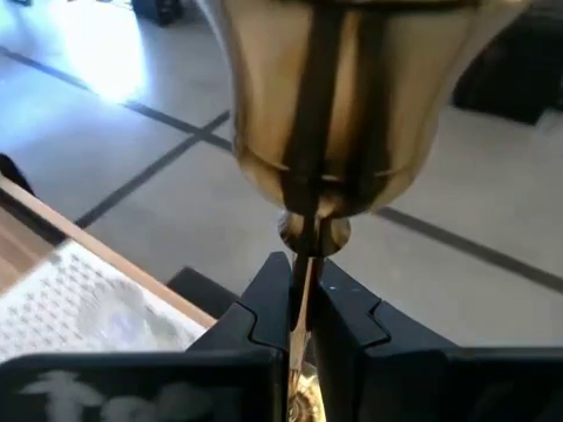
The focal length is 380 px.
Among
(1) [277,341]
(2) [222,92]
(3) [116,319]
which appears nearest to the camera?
(1) [277,341]

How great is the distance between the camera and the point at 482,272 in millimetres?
1507

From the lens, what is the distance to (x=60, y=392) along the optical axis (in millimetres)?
33

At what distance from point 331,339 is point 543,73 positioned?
94.33 inches

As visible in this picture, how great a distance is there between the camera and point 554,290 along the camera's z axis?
1.452 meters

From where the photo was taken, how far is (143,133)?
2128 mm

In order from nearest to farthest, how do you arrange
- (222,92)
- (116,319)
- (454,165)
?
(116,319), (454,165), (222,92)

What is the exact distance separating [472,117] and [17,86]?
115.44 inches

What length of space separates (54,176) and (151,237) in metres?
0.715

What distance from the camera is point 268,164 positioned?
7.7 cm

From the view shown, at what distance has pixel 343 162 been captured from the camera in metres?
0.071

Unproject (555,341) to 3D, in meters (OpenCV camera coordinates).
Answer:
(0.930, 0.444, 1.318)

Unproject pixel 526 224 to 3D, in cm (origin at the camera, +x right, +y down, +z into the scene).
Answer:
(105.4, 5.8, 167.0)

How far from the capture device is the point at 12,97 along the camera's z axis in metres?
2.402

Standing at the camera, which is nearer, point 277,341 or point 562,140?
point 277,341

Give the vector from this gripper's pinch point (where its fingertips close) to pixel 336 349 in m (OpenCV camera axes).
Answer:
(0.004, 0.010, -0.034)

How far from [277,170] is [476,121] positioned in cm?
243.3

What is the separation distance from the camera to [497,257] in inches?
61.22

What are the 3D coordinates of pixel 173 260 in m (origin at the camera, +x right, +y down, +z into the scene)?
(-0.443, 0.203, 1.538)

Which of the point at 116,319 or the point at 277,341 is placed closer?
the point at 277,341

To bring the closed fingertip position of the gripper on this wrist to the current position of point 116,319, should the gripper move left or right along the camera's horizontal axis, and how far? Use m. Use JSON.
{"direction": "left", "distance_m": 0.098}

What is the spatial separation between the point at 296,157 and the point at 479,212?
1864mm

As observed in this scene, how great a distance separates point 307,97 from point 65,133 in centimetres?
245.5

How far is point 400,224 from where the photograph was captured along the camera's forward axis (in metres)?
1.675

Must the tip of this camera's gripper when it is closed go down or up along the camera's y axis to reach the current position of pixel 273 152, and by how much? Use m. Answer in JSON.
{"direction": "up", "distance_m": 0.029}

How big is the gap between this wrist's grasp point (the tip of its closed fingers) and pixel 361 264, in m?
1.467

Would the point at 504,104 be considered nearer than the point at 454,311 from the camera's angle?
No
